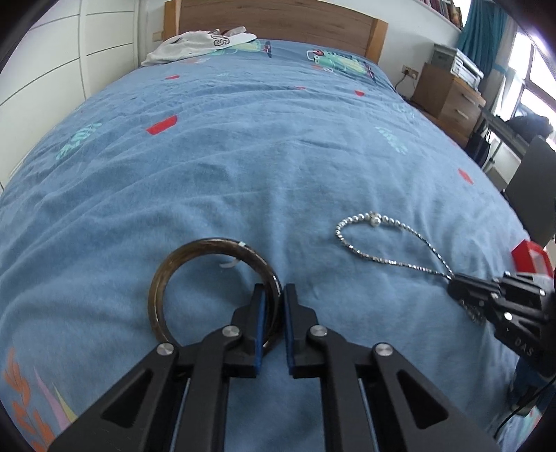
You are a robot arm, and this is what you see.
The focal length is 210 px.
The blue bedspread located at <278, 156> has a depth from the camera of 19 cm.
Of the spot at pixel <301, 184> and the spot at pixel <375, 256>, nearest the camera position is the spot at pixel <375, 256>.
The distance between the lens and the spot at pixel <278, 372> is 9 cm.
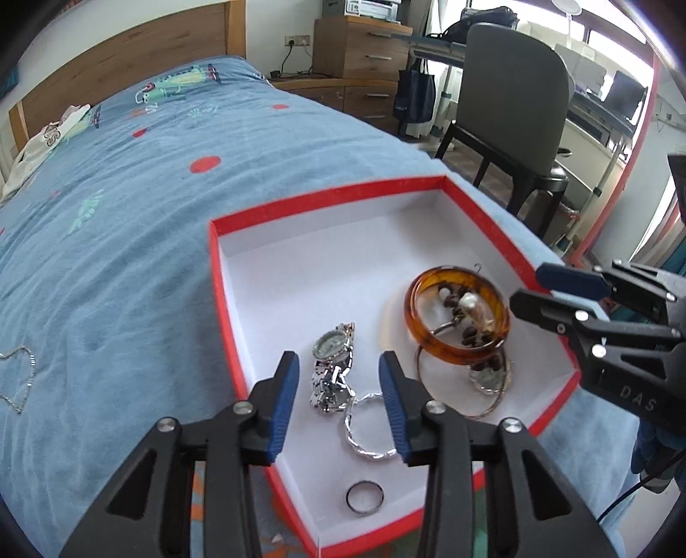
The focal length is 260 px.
The silver watch located at <332, 369> has a depth from the camera of 14 cm.
Of the red box located at <317, 202> and the spot at pixel <239, 156>, nearest the camera position is the red box located at <317, 202>.
The distance between the lens and the spot at pixel <495, 421> is 13 cm.
